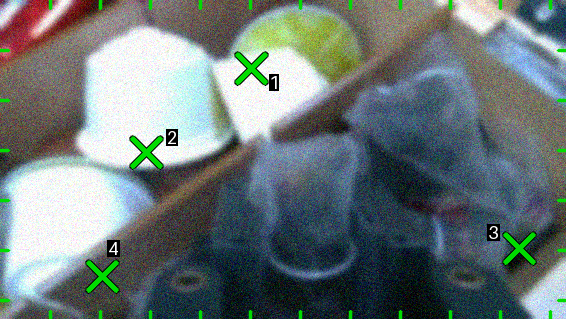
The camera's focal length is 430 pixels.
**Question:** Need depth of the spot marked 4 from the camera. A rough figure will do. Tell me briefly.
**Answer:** The spot marked 4 sits about 11 centimeters away.

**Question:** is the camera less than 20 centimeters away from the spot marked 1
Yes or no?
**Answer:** Yes.

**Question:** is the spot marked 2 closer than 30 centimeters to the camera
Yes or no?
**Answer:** Yes.

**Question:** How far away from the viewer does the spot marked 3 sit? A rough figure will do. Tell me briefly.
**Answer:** About 13 centimeters.

